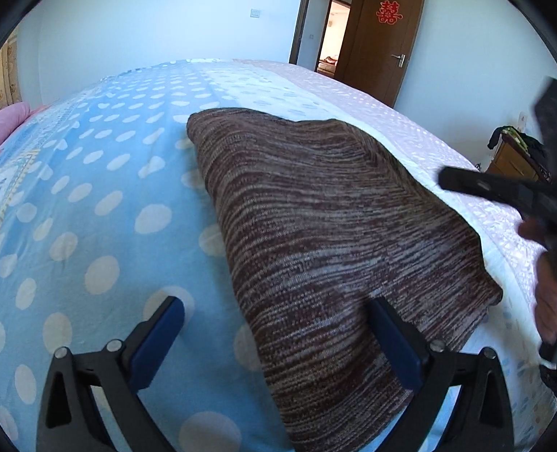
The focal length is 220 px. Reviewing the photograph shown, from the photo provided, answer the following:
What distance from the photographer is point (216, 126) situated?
163 millimetres

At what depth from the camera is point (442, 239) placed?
13.2 centimetres

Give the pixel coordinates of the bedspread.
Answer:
(99, 205)

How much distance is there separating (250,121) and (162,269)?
0.144 meters

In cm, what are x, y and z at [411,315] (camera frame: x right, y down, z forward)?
(7.1, 4.7, 9.6)

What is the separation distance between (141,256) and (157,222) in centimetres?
3.1

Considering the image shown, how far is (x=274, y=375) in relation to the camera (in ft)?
0.243

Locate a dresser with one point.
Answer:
(512, 162)

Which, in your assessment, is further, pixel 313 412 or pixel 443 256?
pixel 443 256

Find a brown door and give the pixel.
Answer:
(382, 42)

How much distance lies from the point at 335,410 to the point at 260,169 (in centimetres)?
13.1

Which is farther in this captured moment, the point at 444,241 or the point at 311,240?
the point at 444,241

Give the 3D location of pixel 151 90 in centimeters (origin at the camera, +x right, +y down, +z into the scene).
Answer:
(-30.1, -32.9, 39.4)

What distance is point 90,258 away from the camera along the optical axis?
113mm

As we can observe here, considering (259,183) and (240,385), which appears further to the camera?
(259,183)

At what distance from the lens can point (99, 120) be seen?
27.3 centimetres

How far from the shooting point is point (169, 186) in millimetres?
172

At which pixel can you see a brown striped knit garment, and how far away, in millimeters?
[335, 235], 114 millimeters

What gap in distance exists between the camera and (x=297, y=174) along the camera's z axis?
0.141 metres

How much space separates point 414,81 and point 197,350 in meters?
2.364

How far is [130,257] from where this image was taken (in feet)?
0.399
